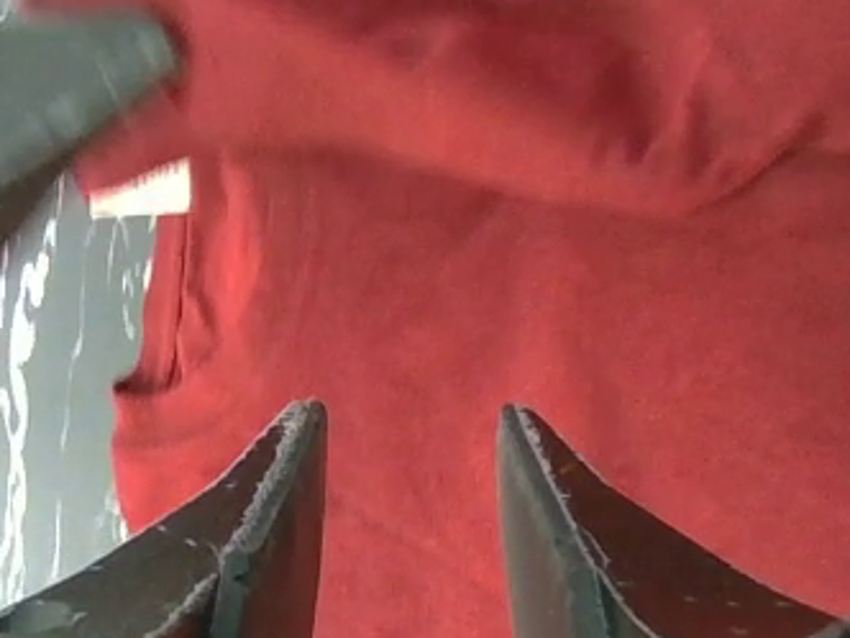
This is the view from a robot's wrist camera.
**The maroon t-shirt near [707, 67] is on the left or the right of the end effector?**
Right

**The maroon t-shirt: how far in front of the fingers, along the direction the hand points? A rough figure will do.**
About 7 cm

